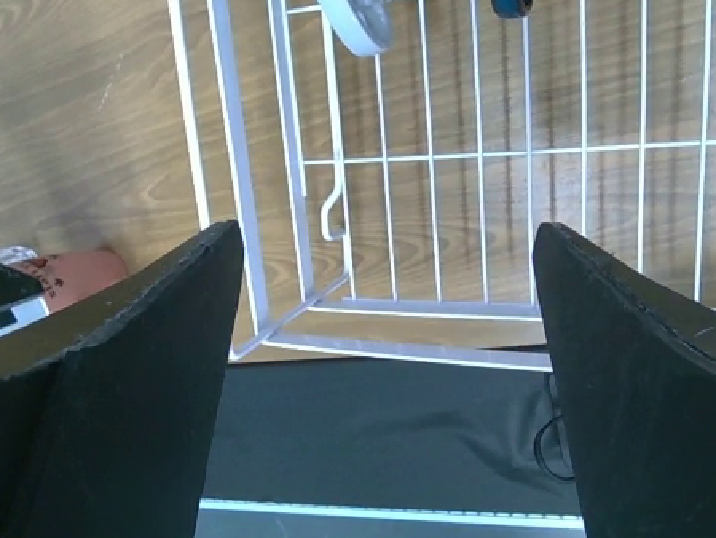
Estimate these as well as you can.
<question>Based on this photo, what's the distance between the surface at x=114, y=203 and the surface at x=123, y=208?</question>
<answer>1.0 cm</answer>
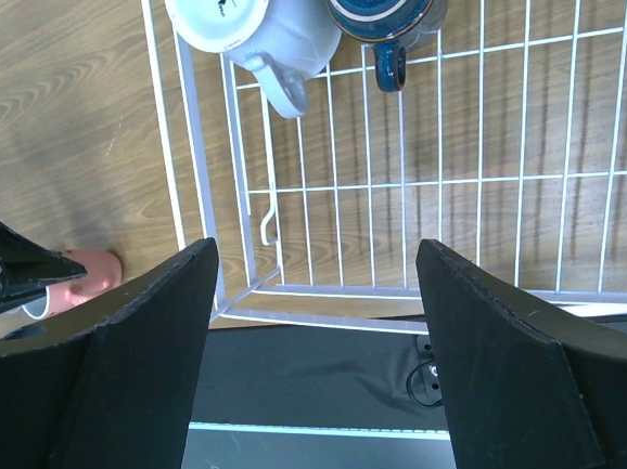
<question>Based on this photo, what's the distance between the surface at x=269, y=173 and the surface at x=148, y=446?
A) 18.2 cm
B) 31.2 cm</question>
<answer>B</answer>
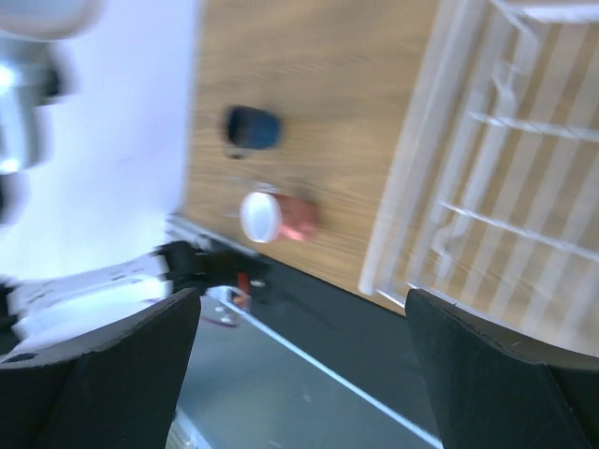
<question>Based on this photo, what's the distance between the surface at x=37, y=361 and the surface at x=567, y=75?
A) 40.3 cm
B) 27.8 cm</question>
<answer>A</answer>
